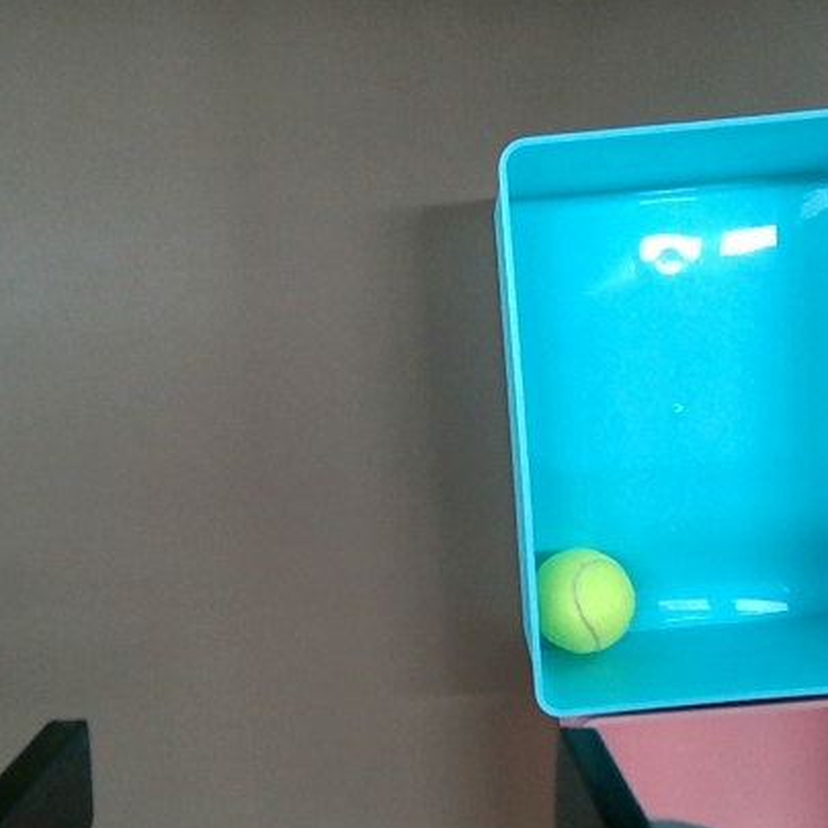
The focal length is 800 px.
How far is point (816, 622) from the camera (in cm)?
53.4
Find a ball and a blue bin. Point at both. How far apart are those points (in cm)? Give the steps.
Ball: pixel (585, 587), depth: about 48.7 cm
Blue bin: pixel (730, 294), depth: about 52.1 cm
Offset across the image: about 21.5 cm
Depth offset = 52.1 - 48.7 = 3.4 cm
Total distance = sqrt(offset across the image^2 + depth offset^2) = sqrt(21.5^2 + 3.4^2) = 21.8 cm
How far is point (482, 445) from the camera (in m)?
0.535
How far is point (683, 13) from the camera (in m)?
0.501
